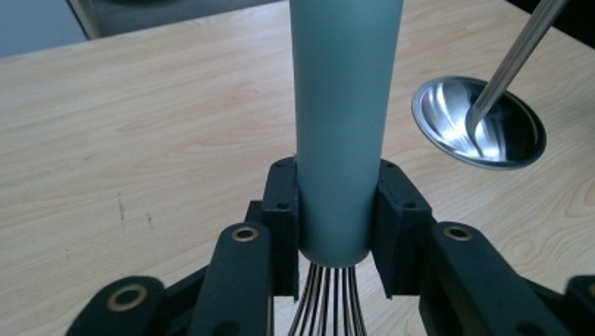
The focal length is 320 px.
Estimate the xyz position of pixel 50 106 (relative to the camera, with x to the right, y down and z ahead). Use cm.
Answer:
(-26.9, -6.7, 34.4)

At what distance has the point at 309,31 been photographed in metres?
0.066

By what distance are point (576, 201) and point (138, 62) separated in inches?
19.76

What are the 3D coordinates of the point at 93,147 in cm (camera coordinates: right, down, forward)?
(-20.2, -2.0, 31.3)

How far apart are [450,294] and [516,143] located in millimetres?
347

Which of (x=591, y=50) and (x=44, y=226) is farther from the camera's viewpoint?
(x=591, y=50)

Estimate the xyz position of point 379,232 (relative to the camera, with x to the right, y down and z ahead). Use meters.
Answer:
(0.023, 0.018, 0.088)

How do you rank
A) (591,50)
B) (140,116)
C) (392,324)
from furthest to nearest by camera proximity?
(591,50) → (140,116) → (392,324)

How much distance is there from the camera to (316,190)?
0.274 feet

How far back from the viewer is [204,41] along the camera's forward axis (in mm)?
428

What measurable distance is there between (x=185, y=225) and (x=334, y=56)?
9.35 inches

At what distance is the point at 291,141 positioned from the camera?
32.9cm

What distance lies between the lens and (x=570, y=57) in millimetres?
446

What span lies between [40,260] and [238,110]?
0.716 ft

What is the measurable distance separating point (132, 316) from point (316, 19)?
0.209 feet

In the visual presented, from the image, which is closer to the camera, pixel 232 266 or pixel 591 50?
pixel 232 266

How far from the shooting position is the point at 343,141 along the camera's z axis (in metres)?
0.075

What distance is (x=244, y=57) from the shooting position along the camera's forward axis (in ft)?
1.350

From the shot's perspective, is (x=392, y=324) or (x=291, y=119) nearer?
(x=392, y=324)

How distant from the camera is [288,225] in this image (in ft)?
0.249

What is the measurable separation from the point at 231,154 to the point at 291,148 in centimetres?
6.0

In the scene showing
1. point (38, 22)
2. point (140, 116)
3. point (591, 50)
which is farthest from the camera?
point (38, 22)

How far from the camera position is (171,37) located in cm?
43.1
